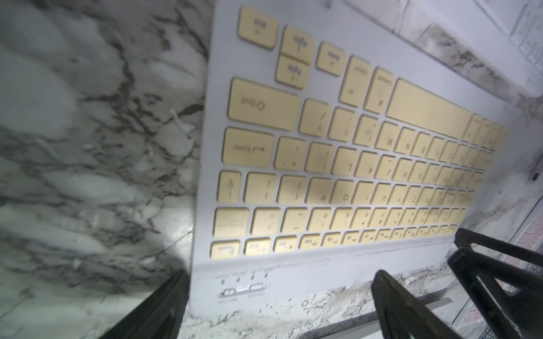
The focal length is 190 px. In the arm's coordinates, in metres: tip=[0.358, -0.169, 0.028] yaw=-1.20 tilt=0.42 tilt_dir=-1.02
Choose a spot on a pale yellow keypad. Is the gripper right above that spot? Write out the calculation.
Pale yellow keypad: at (381, 84)
Going straight down, the gripper lands at: (266, 256)
Gap right in the picture ~ 0.063 m
Gap up in the picture ~ 0.086 m
Picture right, in the arm's axes = (cos(yaw), sin(yaw)) = (cos(-1.20), sin(-1.20)) = (0.362, -0.932)
Picture up, in the arm's axes = (-sin(yaw), cos(yaw)) = (0.932, 0.362)
Move = gap right * picture right + gap up * picture up = 0.063 * (0.362, -0.932) + 0.086 * (0.932, 0.362) = (0.103, -0.028) m
Goal = tip + move = (0.358, -0.169) + (0.103, -0.028) = (0.461, -0.197) m
Length of the move = sqrt(0.103**2 + (-0.028)**2) = 0.107 m
Lined up (within 0.02 m)? 0.107 >= 0.02, so no
